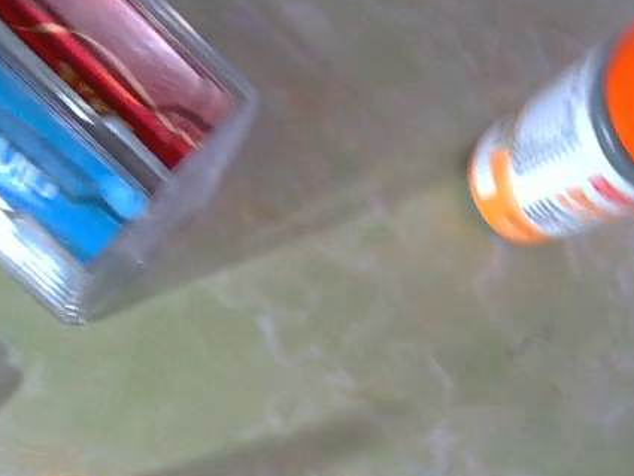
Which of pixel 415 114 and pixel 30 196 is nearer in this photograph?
pixel 30 196

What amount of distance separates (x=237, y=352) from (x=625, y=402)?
166mm

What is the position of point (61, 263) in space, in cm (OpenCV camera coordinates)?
(-7.7, 0.8, 18.5)

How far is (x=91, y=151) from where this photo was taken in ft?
0.546

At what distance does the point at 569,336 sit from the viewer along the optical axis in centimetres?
23.6

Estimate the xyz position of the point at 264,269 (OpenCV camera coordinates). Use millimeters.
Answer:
(-19, 12, 218)

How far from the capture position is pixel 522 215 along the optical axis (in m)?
0.208

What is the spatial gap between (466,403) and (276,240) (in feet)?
0.321

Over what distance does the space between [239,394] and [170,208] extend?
0.073 meters

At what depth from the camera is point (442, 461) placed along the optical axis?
0.712ft

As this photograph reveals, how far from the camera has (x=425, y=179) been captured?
23.6 centimetres

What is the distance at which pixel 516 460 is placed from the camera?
0.730 feet

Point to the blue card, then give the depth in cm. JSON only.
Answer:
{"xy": [18, 143], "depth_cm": 17.5}

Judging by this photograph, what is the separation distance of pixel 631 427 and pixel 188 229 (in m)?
0.201

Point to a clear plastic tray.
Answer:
(155, 249)

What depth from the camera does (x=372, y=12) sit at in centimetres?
24.4

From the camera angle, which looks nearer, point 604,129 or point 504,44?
point 604,129

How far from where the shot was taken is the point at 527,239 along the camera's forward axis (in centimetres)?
22.5

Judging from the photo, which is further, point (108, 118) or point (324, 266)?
point (324, 266)

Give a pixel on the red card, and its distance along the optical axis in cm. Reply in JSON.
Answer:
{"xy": [79, 33], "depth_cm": 16.8}
